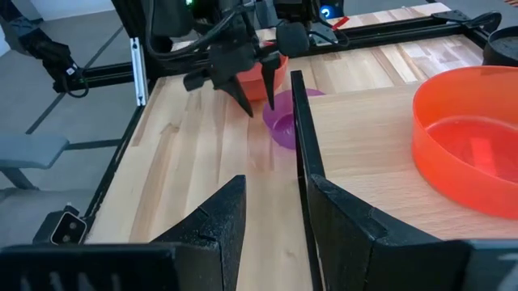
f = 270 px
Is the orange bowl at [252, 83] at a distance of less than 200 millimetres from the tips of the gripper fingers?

no

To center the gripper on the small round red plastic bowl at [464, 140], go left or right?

right

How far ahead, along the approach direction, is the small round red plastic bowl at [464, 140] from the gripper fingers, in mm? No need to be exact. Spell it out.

one hundred three millimetres

